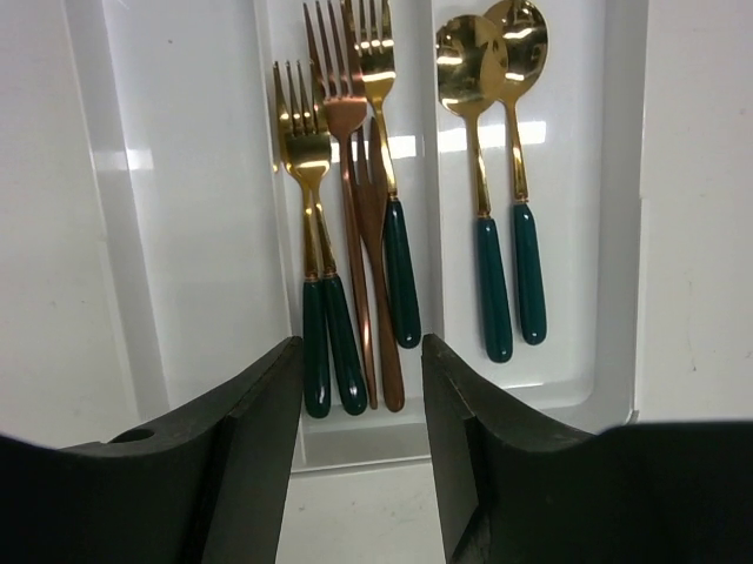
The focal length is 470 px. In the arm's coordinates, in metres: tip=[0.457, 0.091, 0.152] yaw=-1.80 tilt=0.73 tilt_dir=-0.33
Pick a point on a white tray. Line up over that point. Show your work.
White tray: at (177, 71)
Where the gripper would land: (352, 291)
Error right in the picture ≈ -0.085 m
Error up in the picture ≈ 0.116 m
Picture right, in the arm's axes = (cos(yaw), sin(yaw)) = (cos(-1.80), sin(-1.80)) = (-0.227, -0.974)
Picture up, in the arm's axes = (-sin(yaw), cos(yaw)) = (0.974, -0.227)
Move = error right × picture right + error up × picture up = -0.085 × (-0.227, -0.974) + 0.116 × (0.974, -0.227) = (0.132, 0.056) m
Target = tip + move = (0.457, 0.091) + (0.132, 0.056) = (0.589, 0.147) m
Length of the move = √(0.132² + 0.056²) = 0.143 m
Lined up before the move (within 0.02 m)? 0.143 ≥ 0.02, so no
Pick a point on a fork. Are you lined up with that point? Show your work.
Fork: at (301, 128)
Where the gripper would land: (352, 291)
Error right in the picture ≈ -0.024 m
Error up in the picture ≈ 0.086 m
Picture right, in the arm's axes = (cos(yaw), sin(yaw)) = (cos(-1.80), sin(-1.80)) = (-0.227, -0.974)
Picture up, in the arm's axes = (-sin(yaw), cos(yaw)) = (0.974, -0.227)
Move = error right × picture right + error up × picture up = -0.024 × (-0.227, -0.974) + 0.086 × (0.974, -0.227) = (0.089, 0.004) m
Target = tip + move = (0.457, 0.091) + (0.089, 0.004) = (0.546, 0.095) m
Length of the move = √(0.089² + 0.004²) = 0.089 m
Lined up (within 0.02 m)? 0.089 ≥ 0.02, so no
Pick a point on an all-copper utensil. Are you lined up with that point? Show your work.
All-copper utensil: at (372, 196)
Where the gripper would land: (352, 291)
Error right in the picture ≈ 0.012 m
Error up in the picture ≈ 0.051 m
Picture right, in the arm's axes = (cos(yaw), sin(yaw)) = (cos(-1.80), sin(-1.80)) = (-0.227, -0.974)
Picture up, in the arm's axes = (-sin(yaw), cos(yaw)) = (0.974, -0.227)
Move = error right × picture right + error up × picture up = 0.012 × (-0.227, -0.974) + 0.051 × (0.974, -0.227) = (0.047, -0.023) m
Target = tip + move = (0.457, 0.091) + (0.047, -0.023) = (0.504, 0.068) m
Length of the move = √(0.047² + (-0.023)²) = 0.052 m
Lined up (within 0.02 m)? 0.052 ≥ 0.02, so no
